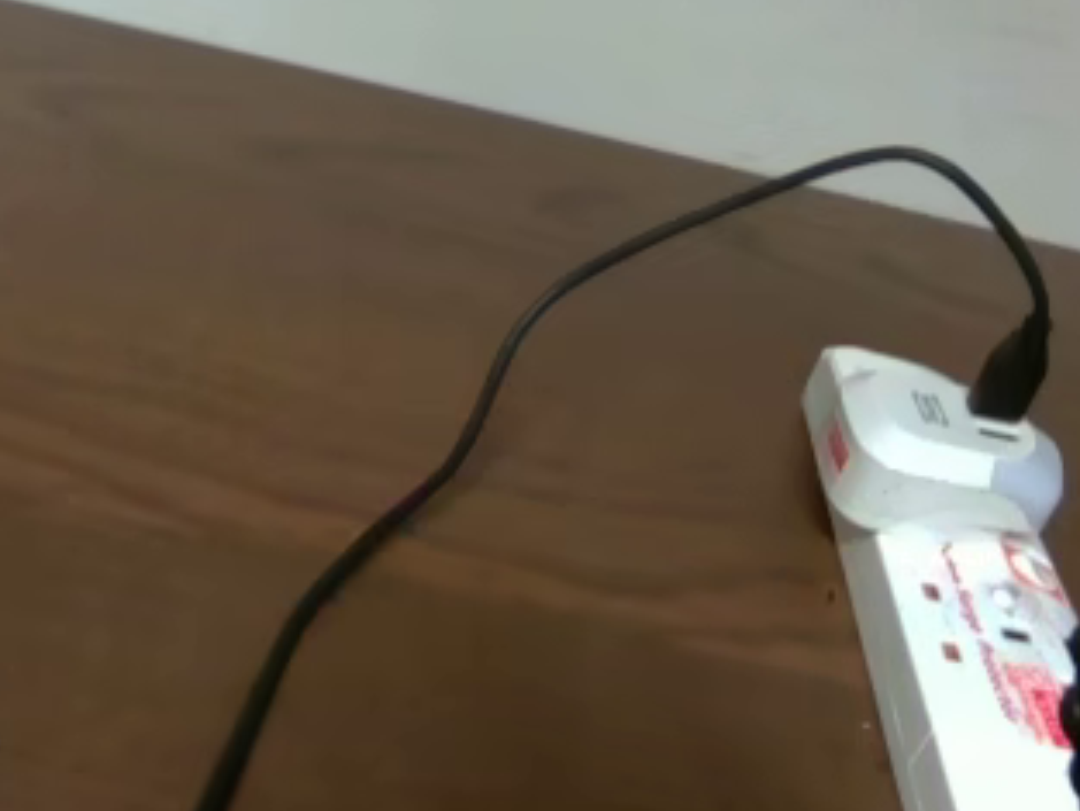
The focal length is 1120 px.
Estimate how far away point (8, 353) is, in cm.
37.4
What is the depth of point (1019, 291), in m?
0.55
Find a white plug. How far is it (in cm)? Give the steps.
Pixel: (943, 477)
Opposite edges: (868, 655), (1069, 605)
Size in the image = √((1069 − 868)² + (655 − 605)²) = 207 px
Real size ≈ 6.0 cm
Distance from the camera = focal length × real size ÷ size in the image = 1120 × 6.0 ÷ 207 = 32.5 cm
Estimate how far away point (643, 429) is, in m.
0.40
